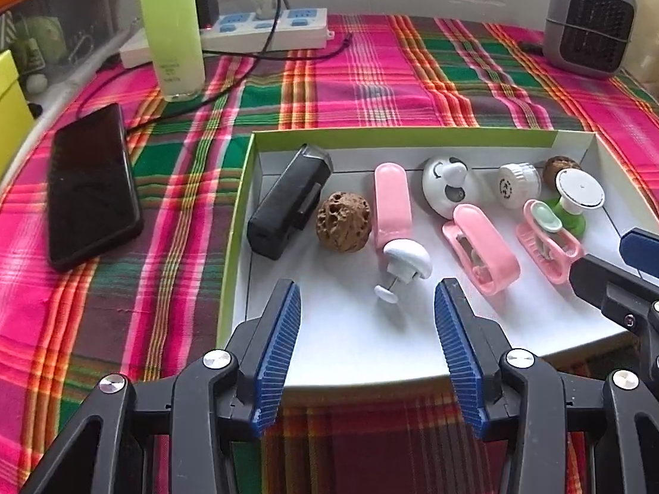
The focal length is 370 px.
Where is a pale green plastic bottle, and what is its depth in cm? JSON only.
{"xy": [169, 14], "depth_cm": 24.3}
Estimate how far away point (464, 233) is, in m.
0.176
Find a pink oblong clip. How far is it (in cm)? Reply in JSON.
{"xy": [480, 248], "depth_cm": 17.1}
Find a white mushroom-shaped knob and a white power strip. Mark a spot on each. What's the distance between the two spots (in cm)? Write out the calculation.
White mushroom-shaped knob: at (408, 256), depth ≈ 16.7 cm
White power strip: at (302, 28), depth ≈ 36.2 cm
Gap across the image ≈ 22.6 cm
Depth gap = 36.2 − 16.7 = 19.5 cm
Total distance = √(gap across the image² + depth gap²) = √(22.6² + 19.5²) = 29.8 cm
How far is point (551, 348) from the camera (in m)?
0.156
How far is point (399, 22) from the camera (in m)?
0.450
